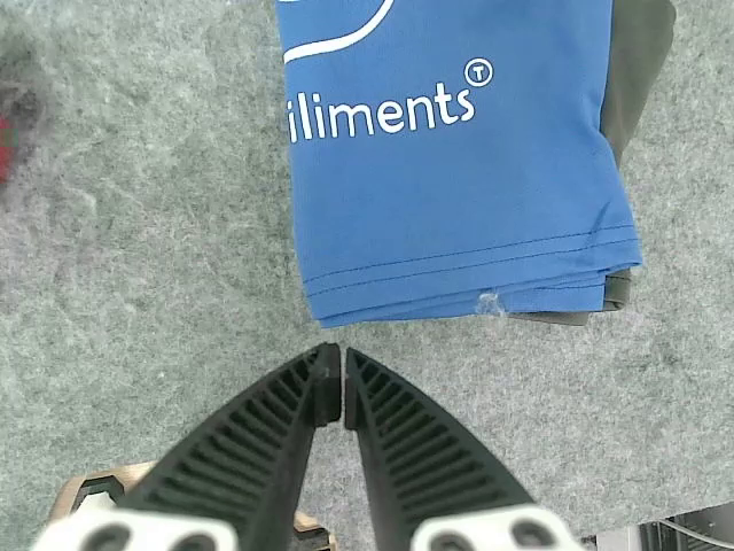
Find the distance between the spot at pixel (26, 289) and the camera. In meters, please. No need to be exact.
roughly 0.24 m
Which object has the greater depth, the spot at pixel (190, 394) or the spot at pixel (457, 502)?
the spot at pixel (190, 394)
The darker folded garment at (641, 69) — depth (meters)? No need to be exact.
roughly 0.24 m
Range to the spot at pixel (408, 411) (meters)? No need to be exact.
roughly 0.11 m
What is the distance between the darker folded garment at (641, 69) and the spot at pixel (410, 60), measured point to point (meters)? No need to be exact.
roughly 0.11 m
